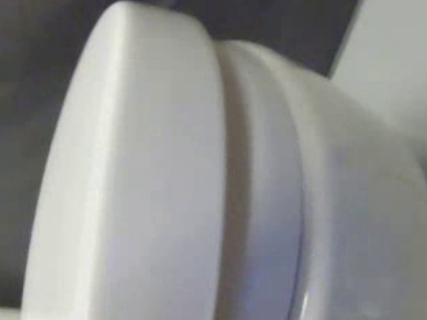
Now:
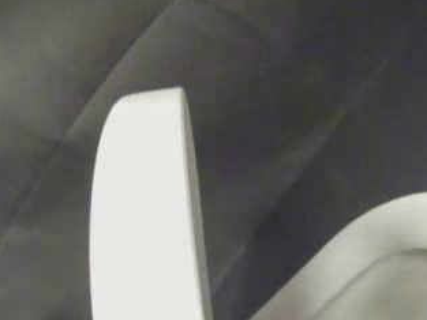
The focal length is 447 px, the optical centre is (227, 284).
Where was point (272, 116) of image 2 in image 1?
[85, 15]
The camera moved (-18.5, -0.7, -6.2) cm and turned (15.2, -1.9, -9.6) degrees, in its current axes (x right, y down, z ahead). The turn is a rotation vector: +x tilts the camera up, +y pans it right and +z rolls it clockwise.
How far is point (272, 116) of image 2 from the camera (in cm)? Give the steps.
Match in image 1: (85, 15)
Lens distortion: too large to triangulate
Depth ≈ 65.5 cm
